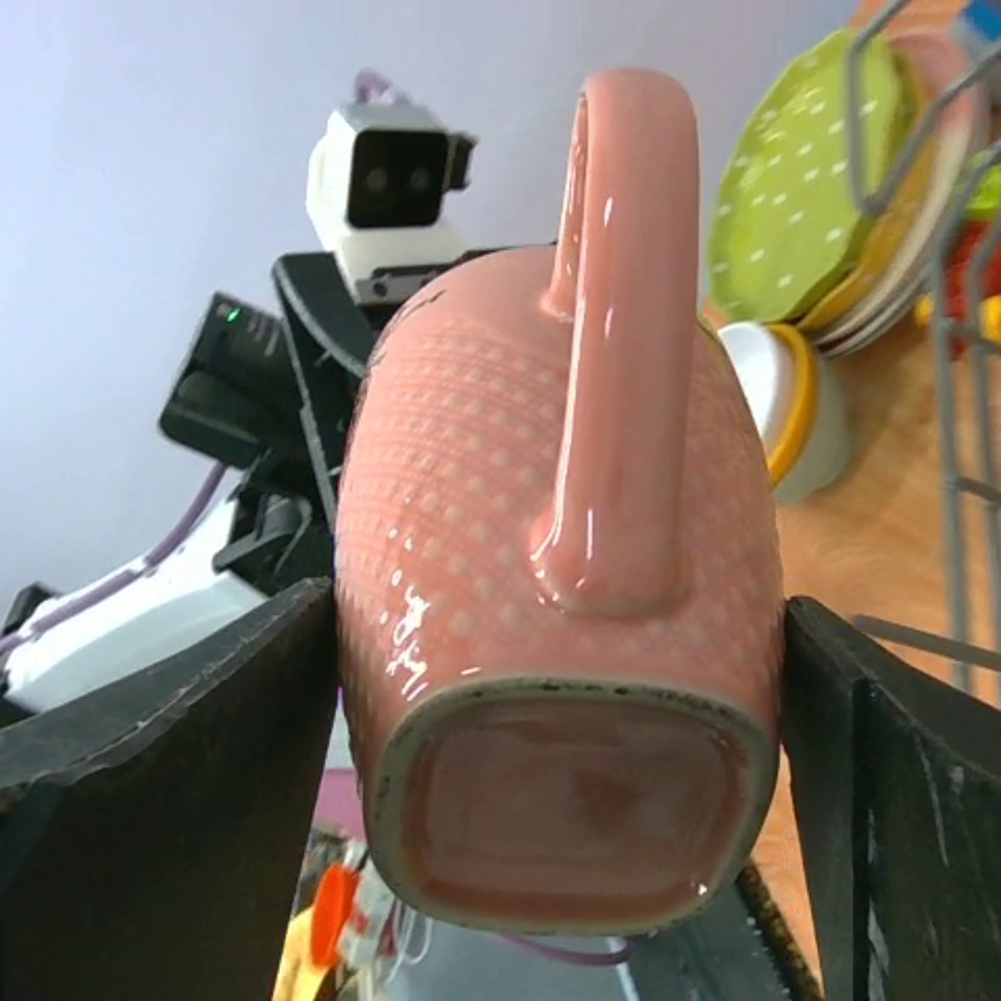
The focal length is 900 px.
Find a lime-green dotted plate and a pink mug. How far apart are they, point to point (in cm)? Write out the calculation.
Lime-green dotted plate: pixel (789, 224), depth: about 59.4 cm
Pink mug: pixel (555, 578), depth: about 10.6 cm
Offset across the image: about 23.3 cm
Depth offset = 59.4 - 10.6 = 48.8 cm
Distance = sqrt(offset across the image^2 + depth offset^2) = sqrt(23.3^2 + 48.8^2) = 54.1 cm
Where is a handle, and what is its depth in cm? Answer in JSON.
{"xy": [624, 290], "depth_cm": 11.2}
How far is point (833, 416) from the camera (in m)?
0.54
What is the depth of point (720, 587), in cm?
11.4
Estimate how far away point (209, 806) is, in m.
0.10
